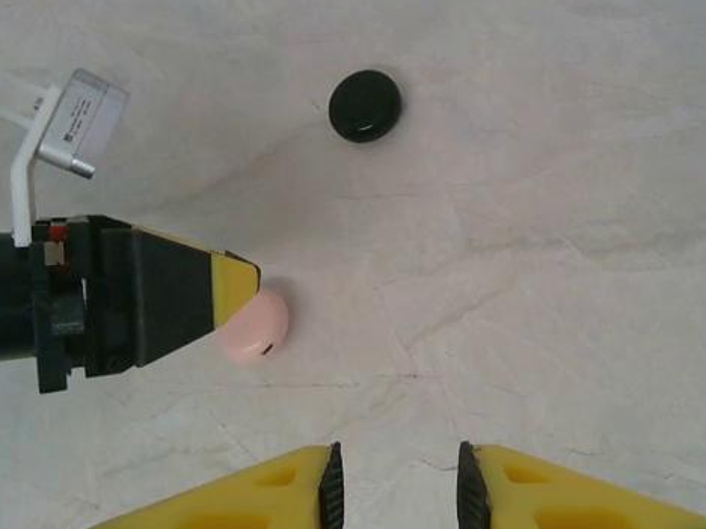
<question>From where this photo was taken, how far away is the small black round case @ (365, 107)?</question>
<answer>37.9 cm</answer>
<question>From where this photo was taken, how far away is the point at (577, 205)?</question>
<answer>32.6 cm</answer>
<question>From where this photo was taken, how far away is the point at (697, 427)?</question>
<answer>27.7 cm</answer>
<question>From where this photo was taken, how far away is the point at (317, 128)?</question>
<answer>41.1 cm</answer>
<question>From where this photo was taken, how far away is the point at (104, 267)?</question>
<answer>25.3 cm</answer>
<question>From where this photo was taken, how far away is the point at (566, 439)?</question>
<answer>29.9 cm</answer>
